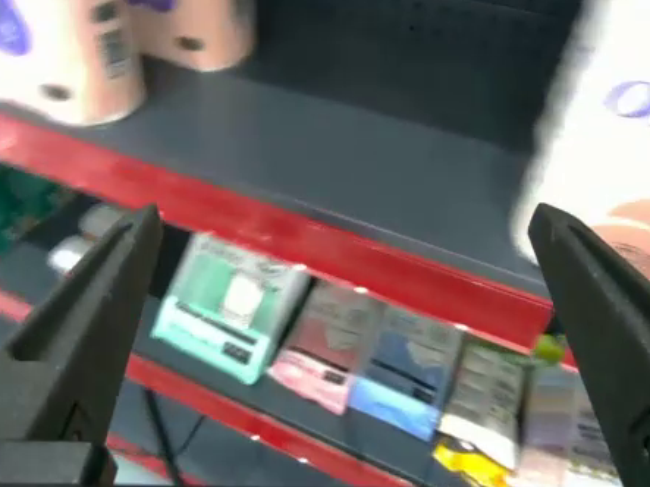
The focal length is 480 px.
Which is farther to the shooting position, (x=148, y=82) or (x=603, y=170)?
(x=148, y=82)

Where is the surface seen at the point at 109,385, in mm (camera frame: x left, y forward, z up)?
(42, 92, -28)

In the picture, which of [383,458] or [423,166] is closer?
[423,166]

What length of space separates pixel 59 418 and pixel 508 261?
29.0cm

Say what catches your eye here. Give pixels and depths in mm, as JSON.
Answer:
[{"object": "tissue-roll packs", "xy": [43, 40], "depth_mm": 335}]

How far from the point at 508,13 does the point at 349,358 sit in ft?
1.50

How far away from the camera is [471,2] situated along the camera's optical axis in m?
0.48

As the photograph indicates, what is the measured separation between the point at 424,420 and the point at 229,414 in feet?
0.88

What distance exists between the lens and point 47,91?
0.37 metres

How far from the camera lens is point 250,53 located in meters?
0.48

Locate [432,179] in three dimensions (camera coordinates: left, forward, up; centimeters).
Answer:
(-7.9, 36.6, 4.8)

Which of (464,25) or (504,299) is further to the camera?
(464,25)

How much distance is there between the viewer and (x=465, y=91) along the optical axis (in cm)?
45.5

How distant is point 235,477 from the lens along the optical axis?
95.4cm

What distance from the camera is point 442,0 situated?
0.48m

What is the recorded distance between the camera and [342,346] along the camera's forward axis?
2.253 feet

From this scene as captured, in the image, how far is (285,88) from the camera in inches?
17.29
